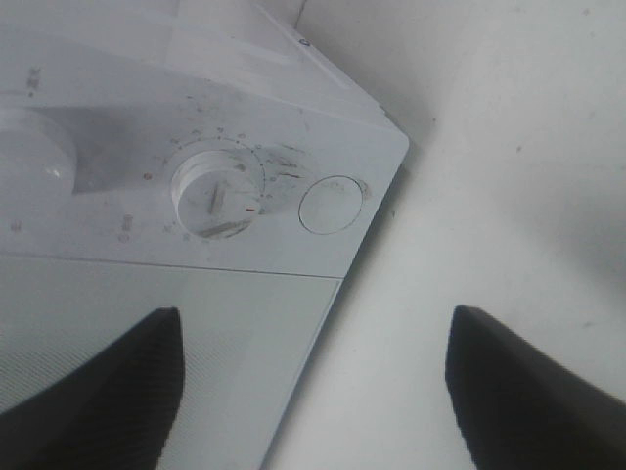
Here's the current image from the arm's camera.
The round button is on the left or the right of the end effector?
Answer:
right
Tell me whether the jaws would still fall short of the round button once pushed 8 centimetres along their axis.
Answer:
Yes.
